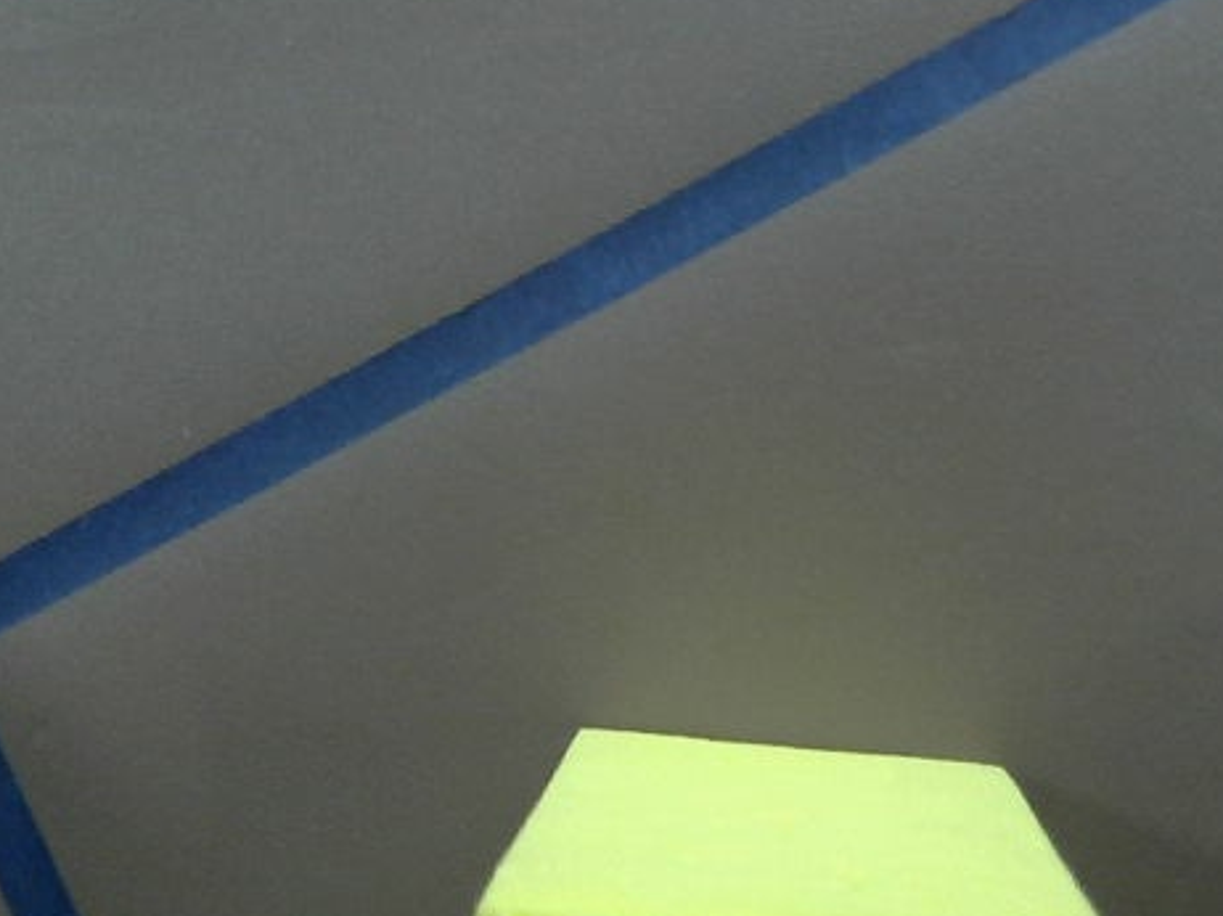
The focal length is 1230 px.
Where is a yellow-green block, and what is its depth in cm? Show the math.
Position in the image: (668, 856)
Opposite edges: (509, 853), (1054, 853)
Size in the image = 1054 − 509 = 545 px
Actual size ≈ 6.1 cm
Distance from the camera = focal length × actual size / size in the image = 1230 × 6.1 / 545 = 13.8 cm
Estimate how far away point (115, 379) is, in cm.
18.8
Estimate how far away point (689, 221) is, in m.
0.18
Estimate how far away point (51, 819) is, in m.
0.19
